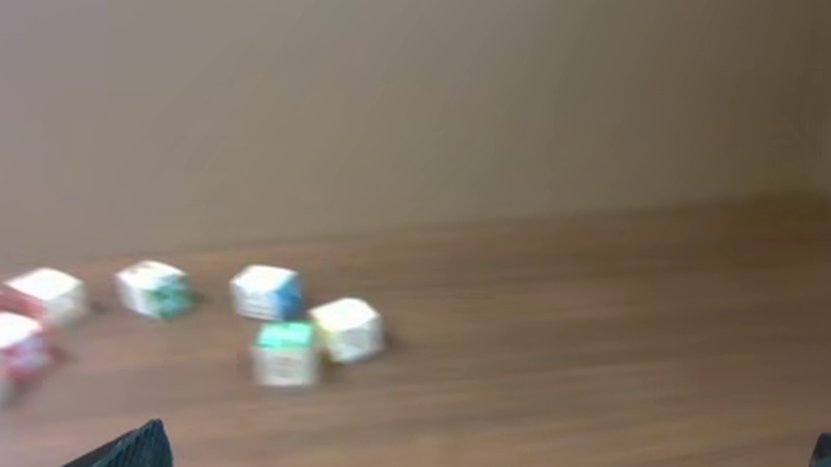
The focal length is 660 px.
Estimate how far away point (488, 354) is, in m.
0.453
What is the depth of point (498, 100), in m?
0.612
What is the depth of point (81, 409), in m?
0.404
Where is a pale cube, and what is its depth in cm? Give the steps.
Position in the image: (348, 324)
Edge pixels: (337, 302), (364, 356)
Size in the image = √((364 - 337)² + (356 - 302)²) = 60 px
Real size ≈ 4.2 cm
Depth = focal length × real size / size in the image = 660 × 4.2 / 60 = 46.2 cm
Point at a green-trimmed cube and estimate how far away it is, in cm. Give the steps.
Position in the image: (286, 356)
Edge pixels: (253, 353), (318, 353)
Size in the image = 318 - 253 = 65 px
Real size ≈ 4.0 cm
Depth = focal length × real size / size in the image = 660 × 4.0 / 65 = 40.6 cm
